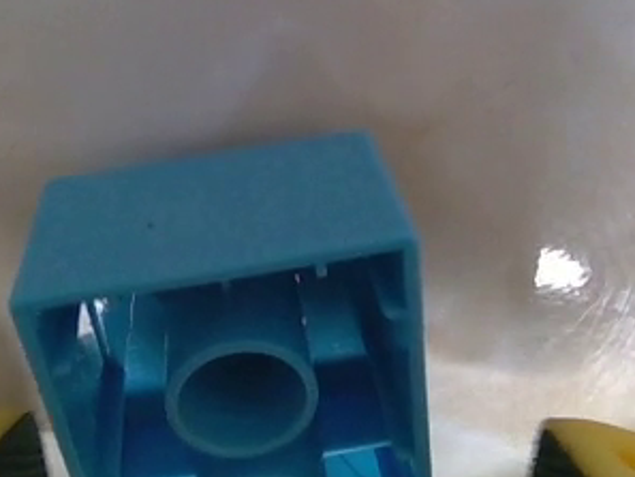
viewer distance to the blue lego at (x=227, y=270):
7 centimeters
pixel (x=518, y=392) z distance from camera:
11 centimeters
real distance the blue lego at (x=227, y=270) to pixel (x=435, y=411):
5 centimeters
est. distance pixel (x=518, y=392) to pixel (x=326, y=131):
5 centimeters
pixel (x=326, y=131) depth:
9 centimeters
camera-to-pixel (x=435, y=411) distance:
11 centimeters
closest to lens, pixel (x=396, y=431) or pixel (x=631, y=366):
pixel (x=396, y=431)
distance between pixel (x=529, y=28) and pixel (x=9, y=5):
5 centimeters
